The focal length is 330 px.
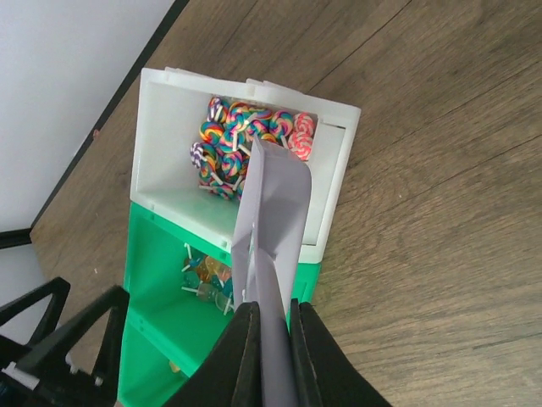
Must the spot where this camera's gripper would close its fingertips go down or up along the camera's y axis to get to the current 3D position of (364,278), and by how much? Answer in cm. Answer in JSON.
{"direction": "down", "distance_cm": 2.7}

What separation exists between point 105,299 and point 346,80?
249 millimetres

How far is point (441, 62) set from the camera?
221 mm

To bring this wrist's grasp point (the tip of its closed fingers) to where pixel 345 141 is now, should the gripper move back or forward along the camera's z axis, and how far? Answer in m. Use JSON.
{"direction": "forward", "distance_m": 0.139}

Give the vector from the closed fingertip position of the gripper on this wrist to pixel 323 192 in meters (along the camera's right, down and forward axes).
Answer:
(0.039, -0.043, 0.148)

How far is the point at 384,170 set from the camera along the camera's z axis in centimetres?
25.2

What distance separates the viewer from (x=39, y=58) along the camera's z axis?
1.228ft

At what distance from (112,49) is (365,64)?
1.061ft

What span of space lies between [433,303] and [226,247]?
0.521 ft

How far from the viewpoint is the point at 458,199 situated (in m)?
0.225

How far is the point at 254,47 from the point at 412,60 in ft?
0.477

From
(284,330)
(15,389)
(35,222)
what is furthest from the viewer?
(35,222)

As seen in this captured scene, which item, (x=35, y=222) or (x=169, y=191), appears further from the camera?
(x=35, y=222)

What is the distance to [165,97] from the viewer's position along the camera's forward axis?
0.974ft

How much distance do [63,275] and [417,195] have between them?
63.7 cm

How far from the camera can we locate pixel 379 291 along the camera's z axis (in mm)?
265

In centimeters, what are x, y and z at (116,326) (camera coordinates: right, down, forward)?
(-11.4, 9.1, 24.5)

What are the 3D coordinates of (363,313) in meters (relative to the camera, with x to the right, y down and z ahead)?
(0.079, 0.092, 0.275)

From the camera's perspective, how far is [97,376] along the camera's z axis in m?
0.224

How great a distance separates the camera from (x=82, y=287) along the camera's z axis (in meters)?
0.574

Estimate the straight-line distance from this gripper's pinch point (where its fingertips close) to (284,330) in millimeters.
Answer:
14

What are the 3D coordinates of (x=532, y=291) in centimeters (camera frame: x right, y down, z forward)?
(16.7, 5.6, 20.7)

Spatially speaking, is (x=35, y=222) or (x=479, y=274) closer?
(x=479, y=274)

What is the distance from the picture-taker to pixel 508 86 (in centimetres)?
20.2

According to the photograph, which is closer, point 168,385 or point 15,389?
point 15,389

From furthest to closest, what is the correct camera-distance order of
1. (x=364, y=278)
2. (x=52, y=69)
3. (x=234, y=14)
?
(x=52, y=69) → (x=234, y=14) → (x=364, y=278)

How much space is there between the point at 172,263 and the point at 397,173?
0.255 metres
